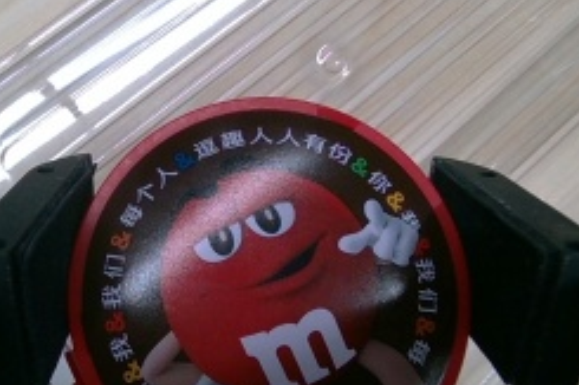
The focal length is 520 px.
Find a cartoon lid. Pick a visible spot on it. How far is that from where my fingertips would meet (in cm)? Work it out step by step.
Where the fingertips would meet: pixel (272, 200), depth: about 11.2 cm
Cartoon lid: pixel (270, 308), depth: about 7.0 cm
Ahead = object depth - fingertip depth = 7.0 - 11.2 = -4.2 cm
Right of the fingertips: about -0.4 cm
Down from the fingertips: about 1.4 cm
Total distance = sqrt(ahead^2 + right^2 + down^2) = sqrt((-4.2)^2 + (-0.4)^2 + 1.4^2) = 4.4 cm
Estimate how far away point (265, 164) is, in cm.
7.3
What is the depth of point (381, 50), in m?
0.19
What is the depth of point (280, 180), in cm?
7.2
